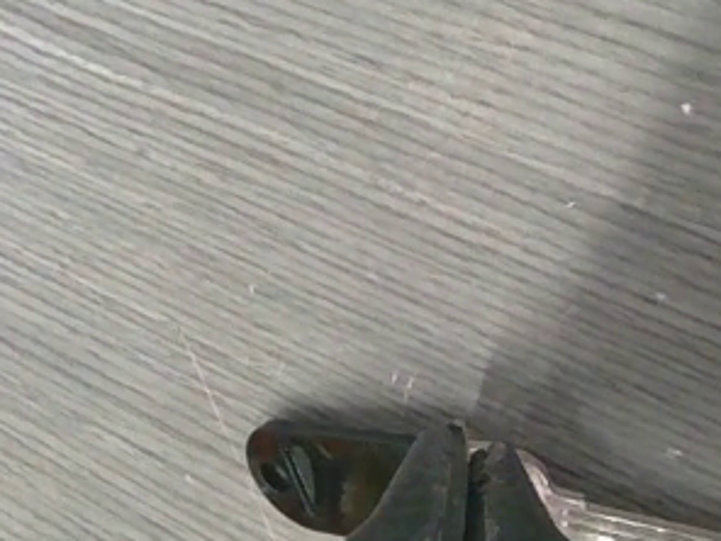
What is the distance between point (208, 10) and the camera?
168 millimetres

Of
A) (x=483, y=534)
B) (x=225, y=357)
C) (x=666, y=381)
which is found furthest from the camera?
(x=225, y=357)

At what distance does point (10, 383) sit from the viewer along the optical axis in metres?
0.217

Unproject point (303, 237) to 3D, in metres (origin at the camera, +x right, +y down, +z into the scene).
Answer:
(-0.008, -0.005, 0.170)

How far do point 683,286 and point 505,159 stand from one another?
0.031 metres

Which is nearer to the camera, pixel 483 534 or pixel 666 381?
pixel 483 534

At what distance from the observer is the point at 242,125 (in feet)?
0.560

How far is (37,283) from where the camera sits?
0.673ft

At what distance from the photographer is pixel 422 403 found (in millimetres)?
167

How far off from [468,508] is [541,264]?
0.047 m

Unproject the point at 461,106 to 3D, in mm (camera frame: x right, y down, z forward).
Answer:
(15, -23, 150)

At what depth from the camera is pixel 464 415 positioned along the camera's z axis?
6.42 inches

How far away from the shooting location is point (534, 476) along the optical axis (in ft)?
0.521

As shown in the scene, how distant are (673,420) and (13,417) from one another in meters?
0.136

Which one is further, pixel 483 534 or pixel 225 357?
pixel 225 357

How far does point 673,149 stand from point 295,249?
64 millimetres

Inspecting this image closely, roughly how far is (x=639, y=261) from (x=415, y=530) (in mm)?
56

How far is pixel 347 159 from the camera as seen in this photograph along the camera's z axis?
0.162 meters

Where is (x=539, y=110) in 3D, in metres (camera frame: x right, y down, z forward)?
(0.025, -0.022, 0.144)

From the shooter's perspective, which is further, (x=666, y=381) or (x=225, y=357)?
(x=225, y=357)

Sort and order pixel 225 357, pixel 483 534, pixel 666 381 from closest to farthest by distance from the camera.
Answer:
pixel 483 534, pixel 666 381, pixel 225 357

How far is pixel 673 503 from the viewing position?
0.487 ft
